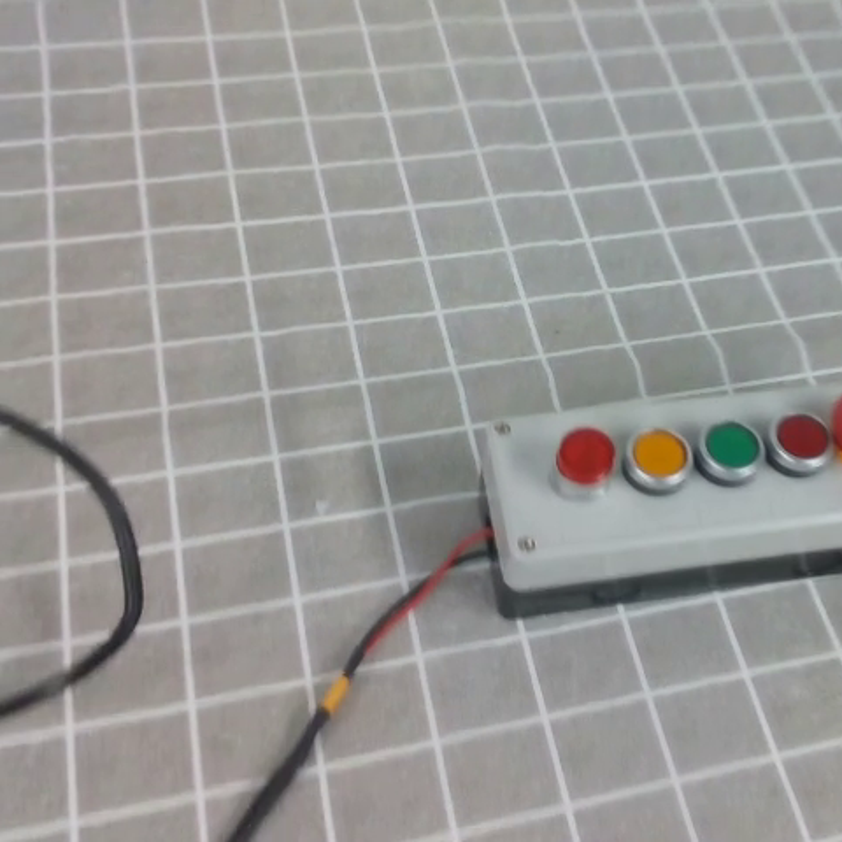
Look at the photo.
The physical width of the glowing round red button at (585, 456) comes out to 2.4 cm.
